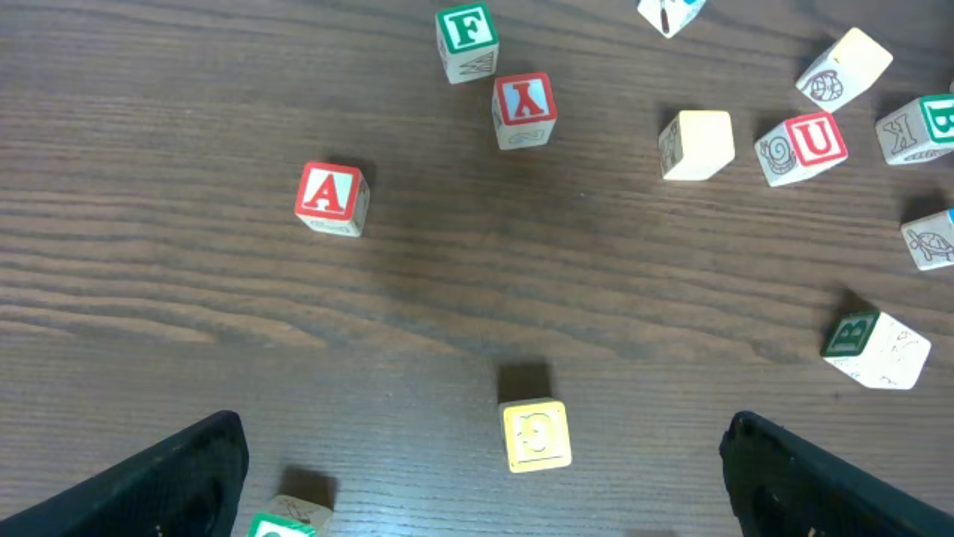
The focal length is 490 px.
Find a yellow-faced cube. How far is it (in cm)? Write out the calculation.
Location: (531, 418)
Edges: (531, 400), (541, 469)
Span in pixels = √((541 − 531)² + (469 − 400)²) = 70 px
Real span ≈ 3.2 cm
Depth = focal length × real span ÷ span in pixels = 490 × 3.2 ÷ 70 = 22.4 cm
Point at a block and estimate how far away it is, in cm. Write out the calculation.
Location: (845, 69)
Edges: (825, 52), (863, 90)
Span in pixels = √((863 − 825)² + (90 − 52)²) = 54 px
Real span ≈ 3.2 cm
Depth = focal length × real span ÷ span in pixels = 490 × 3.2 ÷ 54 = 29.0 cm
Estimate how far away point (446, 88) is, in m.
0.298
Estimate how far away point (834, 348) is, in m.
0.270
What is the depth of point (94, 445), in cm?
24.7
